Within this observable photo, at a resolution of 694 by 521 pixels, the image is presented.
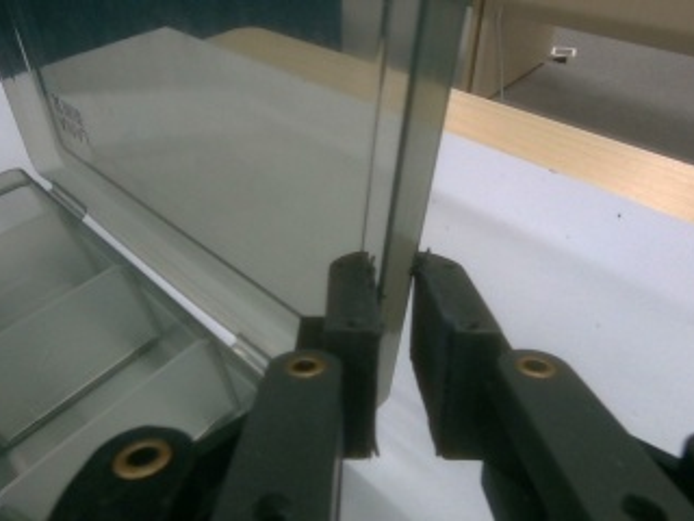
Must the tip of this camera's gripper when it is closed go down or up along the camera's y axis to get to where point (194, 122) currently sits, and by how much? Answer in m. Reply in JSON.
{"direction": "up", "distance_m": 0.041}

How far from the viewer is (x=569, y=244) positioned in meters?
0.23

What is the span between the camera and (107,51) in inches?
5.66

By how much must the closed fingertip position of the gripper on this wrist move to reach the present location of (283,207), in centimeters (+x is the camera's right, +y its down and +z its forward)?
(-2.3, -1.8, -0.8)

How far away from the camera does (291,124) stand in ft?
0.31

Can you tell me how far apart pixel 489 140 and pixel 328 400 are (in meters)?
0.31

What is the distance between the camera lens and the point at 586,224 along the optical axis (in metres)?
0.23

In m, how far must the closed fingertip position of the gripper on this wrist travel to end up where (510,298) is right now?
0.11

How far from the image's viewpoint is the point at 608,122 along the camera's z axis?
1.69m

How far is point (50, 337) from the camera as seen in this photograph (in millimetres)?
152

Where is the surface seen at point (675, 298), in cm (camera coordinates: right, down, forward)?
(14.0, 1.6, 19.9)

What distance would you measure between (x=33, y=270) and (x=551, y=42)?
2.38 metres

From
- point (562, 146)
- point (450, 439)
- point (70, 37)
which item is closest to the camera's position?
point (450, 439)

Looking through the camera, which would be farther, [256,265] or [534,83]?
[534,83]

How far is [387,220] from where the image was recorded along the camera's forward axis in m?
0.09

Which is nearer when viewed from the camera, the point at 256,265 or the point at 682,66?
the point at 256,265

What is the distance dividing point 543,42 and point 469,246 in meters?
2.15

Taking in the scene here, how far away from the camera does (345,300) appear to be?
7.5 cm

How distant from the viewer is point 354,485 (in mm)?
149

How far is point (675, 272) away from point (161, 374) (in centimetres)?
21.5

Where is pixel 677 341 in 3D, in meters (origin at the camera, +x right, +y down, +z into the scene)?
(0.130, 0.032, 0.183)

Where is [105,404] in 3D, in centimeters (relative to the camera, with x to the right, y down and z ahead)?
(-8.7, 5.2, 17.0)

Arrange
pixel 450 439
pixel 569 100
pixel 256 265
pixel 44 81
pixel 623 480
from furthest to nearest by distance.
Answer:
pixel 569 100 → pixel 44 81 → pixel 256 265 → pixel 450 439 → pixel 623 480

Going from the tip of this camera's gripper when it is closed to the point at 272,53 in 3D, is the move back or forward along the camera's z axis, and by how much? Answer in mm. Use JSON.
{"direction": "back", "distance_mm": 22}

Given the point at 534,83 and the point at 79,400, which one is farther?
the point at 534,83

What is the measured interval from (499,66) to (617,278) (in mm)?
1810

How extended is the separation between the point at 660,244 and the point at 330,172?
20.1 cm
